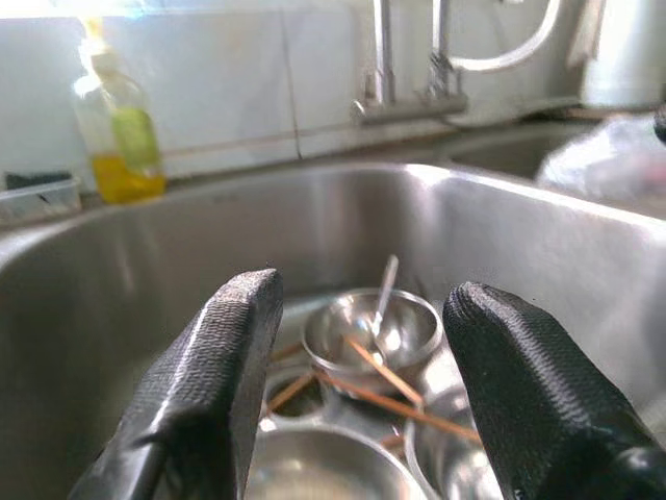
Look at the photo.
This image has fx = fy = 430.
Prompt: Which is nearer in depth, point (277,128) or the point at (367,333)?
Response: the point at (367,333)

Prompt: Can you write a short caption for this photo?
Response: Shiny metal bowls and wooden sticks sit in a stainless steel sink, seen from between two dark gripper fingers.

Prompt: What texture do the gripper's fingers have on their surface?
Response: They have a fine, woven-looking texture, like fabric or mesh.

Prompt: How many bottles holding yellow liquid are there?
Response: There is one bottle holding yellow liquid.

